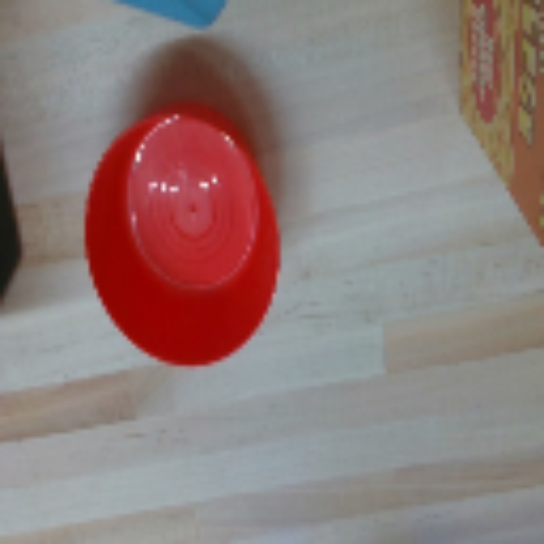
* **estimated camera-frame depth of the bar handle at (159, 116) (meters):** Not visible.
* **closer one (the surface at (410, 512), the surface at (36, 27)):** surface at (36, 27)
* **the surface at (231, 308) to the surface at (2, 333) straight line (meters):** 0.17
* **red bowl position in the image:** (189, 235)
